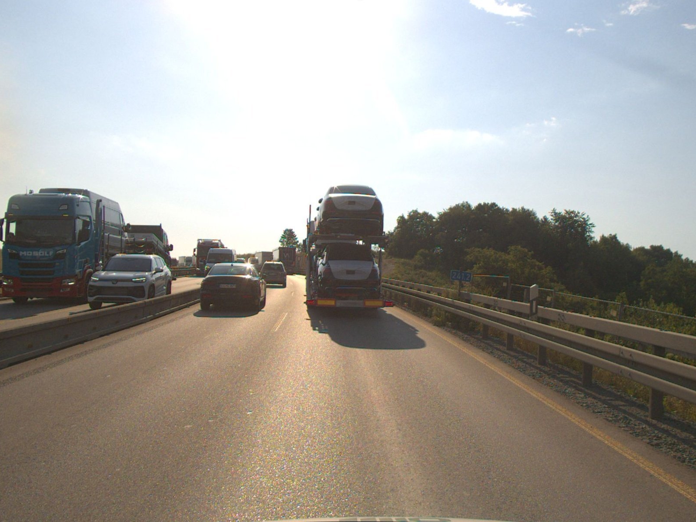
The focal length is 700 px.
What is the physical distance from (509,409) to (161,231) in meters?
34.5

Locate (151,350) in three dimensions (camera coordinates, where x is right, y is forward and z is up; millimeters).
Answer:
(-3353, 12053, -1457)

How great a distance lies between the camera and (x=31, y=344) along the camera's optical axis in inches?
426

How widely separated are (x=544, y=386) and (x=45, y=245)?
19.1m

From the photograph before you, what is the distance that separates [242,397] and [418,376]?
2.75 meters

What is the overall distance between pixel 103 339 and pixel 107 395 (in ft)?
20.2

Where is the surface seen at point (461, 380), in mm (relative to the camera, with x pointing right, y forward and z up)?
(1525, 9457, -1535)

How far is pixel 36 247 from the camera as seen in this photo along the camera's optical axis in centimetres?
2321

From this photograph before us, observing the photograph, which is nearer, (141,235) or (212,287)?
(212,287)

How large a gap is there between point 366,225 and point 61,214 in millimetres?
10340

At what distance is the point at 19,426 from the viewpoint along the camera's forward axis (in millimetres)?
6401

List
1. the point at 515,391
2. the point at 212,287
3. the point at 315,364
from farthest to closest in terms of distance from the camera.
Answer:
1. the point at 212,287
2. the point at 315,364
3. the point at 515,391

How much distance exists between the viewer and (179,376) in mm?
9386

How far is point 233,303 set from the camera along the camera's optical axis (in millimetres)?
20958

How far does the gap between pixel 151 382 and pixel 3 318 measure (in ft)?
38.0

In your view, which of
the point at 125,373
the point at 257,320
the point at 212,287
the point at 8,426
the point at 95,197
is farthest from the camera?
the point at 95,197

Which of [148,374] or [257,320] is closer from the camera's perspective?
[148,374]

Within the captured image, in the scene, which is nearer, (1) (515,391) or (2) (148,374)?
(1) (515,391)

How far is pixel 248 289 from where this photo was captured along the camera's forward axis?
20994mm

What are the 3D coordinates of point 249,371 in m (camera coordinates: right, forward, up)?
(-1.41, 10.01, -1.49)

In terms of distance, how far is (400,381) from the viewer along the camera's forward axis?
915 centimetres

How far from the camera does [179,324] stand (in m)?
17.2

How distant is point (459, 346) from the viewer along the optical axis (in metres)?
13.2
